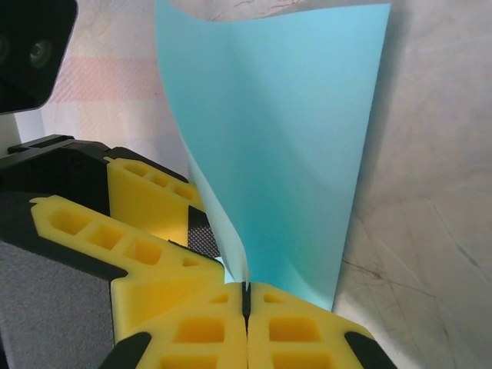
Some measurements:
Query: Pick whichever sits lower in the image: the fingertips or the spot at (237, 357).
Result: In the image, the spot at (237, 357) appears lower than the fingertips.
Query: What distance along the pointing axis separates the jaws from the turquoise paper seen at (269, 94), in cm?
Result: 3.4 cm from the fingertips.
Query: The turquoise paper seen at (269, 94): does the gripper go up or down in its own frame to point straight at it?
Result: The gripper should go up.
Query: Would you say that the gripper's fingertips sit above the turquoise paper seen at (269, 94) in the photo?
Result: No.
